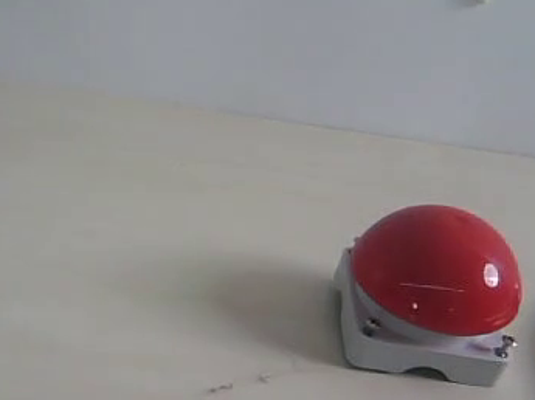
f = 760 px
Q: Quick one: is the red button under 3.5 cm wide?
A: no
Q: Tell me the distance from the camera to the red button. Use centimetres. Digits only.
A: 37.2
